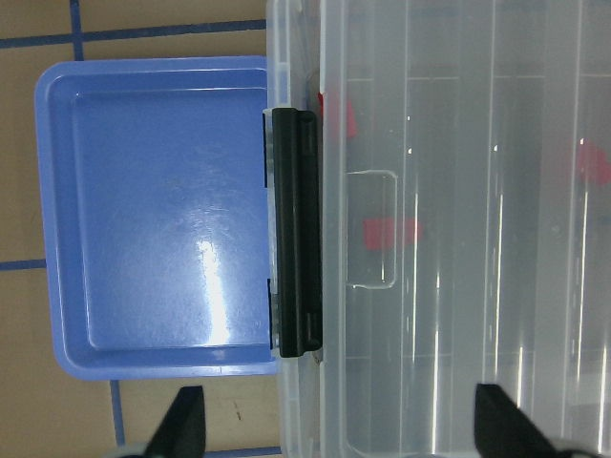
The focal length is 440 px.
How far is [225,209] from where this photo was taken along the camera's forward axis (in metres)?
0.480

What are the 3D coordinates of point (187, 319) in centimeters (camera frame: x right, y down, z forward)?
(-13.5, 10.0, 48.9)

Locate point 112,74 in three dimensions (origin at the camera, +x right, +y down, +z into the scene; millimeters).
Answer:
(-200, -156, 446)

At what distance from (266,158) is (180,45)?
0.233 meters

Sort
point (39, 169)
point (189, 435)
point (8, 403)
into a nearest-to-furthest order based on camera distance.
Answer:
point (189, 435) → point (39, 169) → point (8, 403)

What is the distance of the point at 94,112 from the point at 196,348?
0.279m

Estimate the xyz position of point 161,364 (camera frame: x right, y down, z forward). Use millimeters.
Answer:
(-159, 146, 475)

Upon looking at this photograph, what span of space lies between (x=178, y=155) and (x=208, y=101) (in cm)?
6.6

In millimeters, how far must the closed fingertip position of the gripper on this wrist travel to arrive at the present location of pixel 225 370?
341

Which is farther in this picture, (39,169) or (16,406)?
(16,406)

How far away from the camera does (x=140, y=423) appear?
49.8cm

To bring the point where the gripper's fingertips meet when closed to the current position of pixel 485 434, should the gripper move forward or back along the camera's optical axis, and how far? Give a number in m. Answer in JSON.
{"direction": "back", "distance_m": 0.023}

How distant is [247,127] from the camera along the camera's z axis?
1.553 ft

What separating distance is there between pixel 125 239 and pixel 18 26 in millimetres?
252

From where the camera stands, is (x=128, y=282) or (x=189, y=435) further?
(x=128, y=282)

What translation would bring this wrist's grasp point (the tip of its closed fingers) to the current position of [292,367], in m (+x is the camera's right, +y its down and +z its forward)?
(-0.024, 0.043, 0.161)

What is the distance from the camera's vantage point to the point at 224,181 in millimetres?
477

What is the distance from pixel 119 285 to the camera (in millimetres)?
484

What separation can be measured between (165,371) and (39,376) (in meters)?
0.150

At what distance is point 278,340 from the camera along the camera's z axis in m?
0.323

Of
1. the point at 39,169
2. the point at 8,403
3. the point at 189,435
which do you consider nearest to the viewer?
the point at 189,435

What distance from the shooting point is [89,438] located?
0.499 meters

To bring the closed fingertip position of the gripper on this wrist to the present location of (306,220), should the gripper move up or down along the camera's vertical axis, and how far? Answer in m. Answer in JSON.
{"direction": "up", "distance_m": 0.064}

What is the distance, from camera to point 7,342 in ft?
1.604

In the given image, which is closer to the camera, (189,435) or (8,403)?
(189,435)

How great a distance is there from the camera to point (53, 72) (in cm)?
44.3

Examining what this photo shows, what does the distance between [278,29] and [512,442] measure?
0.919ft
